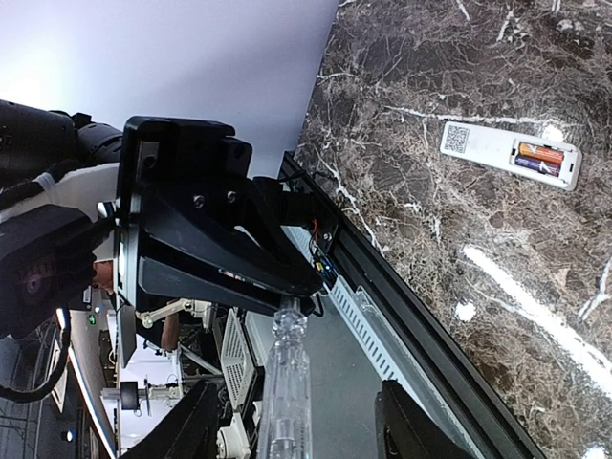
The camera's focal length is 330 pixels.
To bring the fingertips to the orange battery near <545, 153>, the gripper must move 20.0 cm to the right, 5.4 cm up and 15.3 cm forward.
